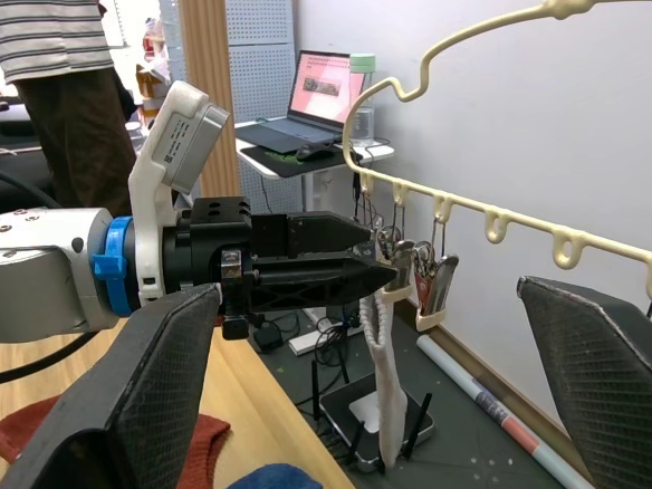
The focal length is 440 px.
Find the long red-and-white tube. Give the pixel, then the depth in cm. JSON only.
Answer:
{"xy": [506, 422], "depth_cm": 119.3}

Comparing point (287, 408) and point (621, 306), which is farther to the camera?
point (287, 408)

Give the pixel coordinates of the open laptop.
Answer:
(323,98)

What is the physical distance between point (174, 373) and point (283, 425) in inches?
13.05

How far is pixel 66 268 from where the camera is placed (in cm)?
19.8

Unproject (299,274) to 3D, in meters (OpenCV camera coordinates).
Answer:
(-0.012, 0.014, 0.201)

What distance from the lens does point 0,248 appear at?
0.189 m

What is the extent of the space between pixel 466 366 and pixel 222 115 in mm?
1323

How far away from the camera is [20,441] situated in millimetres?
349

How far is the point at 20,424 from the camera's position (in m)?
0.359

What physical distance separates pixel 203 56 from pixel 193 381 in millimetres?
425

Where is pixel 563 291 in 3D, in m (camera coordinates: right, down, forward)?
(0.048, 0.010, 0.087)

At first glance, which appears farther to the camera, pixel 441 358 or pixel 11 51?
pixel 441 358

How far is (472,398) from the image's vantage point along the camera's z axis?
129.0cm

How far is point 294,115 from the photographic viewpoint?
1.484 meters

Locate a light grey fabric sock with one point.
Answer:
(382, 367)

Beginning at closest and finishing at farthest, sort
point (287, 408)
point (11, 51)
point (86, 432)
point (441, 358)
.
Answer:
point (86, 432), point (287, 408), point (11, 51), point (441, 358)

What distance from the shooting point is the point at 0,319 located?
0.625 feet

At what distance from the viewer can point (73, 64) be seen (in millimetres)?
1025

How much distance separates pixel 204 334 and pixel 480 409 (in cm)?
134.1
